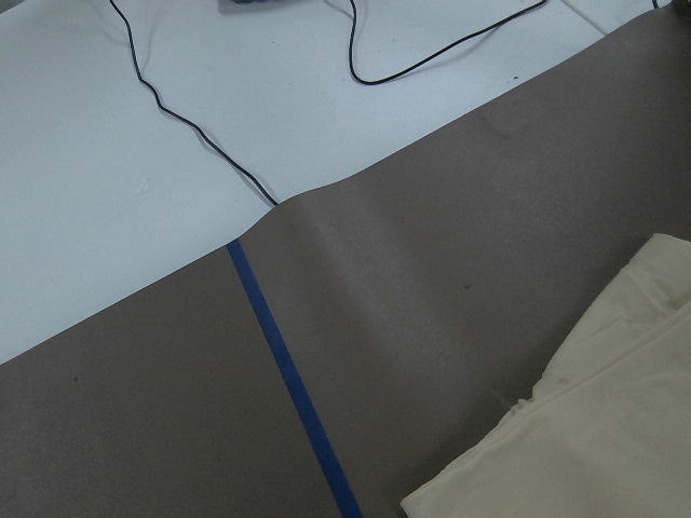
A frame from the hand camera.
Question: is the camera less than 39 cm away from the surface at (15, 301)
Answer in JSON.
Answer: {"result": false}

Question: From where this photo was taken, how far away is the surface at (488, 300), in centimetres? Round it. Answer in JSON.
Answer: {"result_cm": 30}

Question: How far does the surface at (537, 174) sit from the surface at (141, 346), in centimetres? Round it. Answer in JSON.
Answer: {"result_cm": 29}

